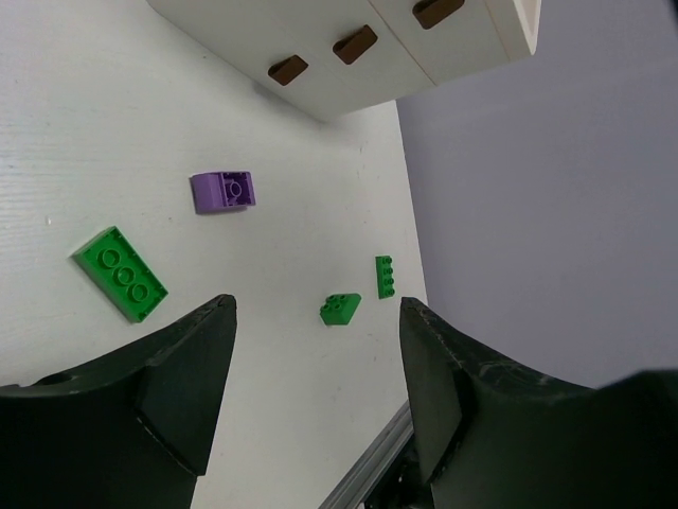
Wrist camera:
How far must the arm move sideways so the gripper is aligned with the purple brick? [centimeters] left: 9
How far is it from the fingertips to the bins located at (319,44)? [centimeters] 30
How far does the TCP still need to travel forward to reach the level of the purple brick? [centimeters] 19
